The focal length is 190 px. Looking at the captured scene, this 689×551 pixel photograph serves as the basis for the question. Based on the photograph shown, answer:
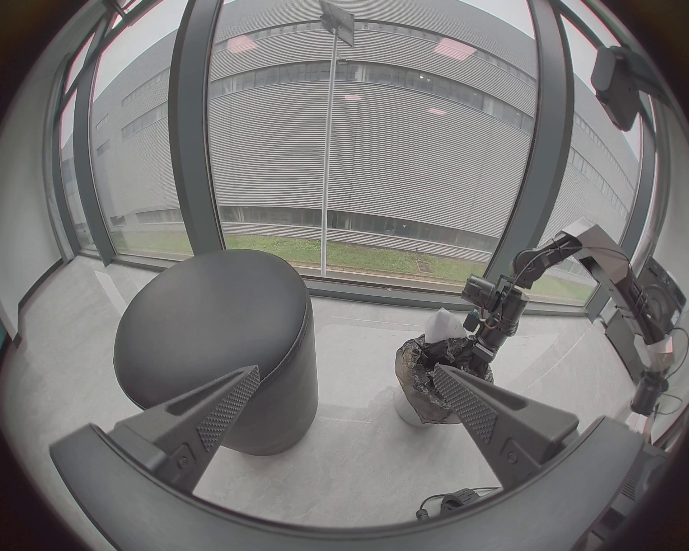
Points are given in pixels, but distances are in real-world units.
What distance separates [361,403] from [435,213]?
0.78 metres

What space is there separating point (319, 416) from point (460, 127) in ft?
3.66

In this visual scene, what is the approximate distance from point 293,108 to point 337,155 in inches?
10.03

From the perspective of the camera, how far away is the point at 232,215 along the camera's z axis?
796 mm

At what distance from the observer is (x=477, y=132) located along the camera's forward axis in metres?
0.51

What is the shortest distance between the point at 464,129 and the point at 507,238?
527 millimetres

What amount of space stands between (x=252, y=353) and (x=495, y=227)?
1.03 m

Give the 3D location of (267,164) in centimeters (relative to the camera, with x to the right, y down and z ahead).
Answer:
(-31.8, -46.2, 66.5)

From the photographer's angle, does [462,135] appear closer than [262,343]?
No

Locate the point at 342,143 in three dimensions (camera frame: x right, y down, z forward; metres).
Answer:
(-0.007, -0.501, 0.608)

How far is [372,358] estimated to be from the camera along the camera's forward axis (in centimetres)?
66.3

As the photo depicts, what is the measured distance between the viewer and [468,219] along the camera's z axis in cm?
72.0

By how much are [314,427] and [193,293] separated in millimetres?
488

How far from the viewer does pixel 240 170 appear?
0.68 metres

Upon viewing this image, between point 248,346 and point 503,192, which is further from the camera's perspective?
point 503,192

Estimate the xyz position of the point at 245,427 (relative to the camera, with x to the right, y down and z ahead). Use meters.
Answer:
(-0.120, 0.182, 0.170)

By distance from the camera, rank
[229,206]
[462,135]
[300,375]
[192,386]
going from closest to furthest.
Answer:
[192,386] → [300,375] → [462,135] → [229,206]

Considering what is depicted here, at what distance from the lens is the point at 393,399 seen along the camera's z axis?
0.53 m

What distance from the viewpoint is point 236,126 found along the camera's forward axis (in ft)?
1.88

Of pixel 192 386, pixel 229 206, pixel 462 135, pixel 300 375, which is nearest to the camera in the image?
pixel 192 386

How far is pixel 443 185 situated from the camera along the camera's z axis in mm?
658

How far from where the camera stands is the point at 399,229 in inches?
30.90

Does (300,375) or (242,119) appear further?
(242,119)
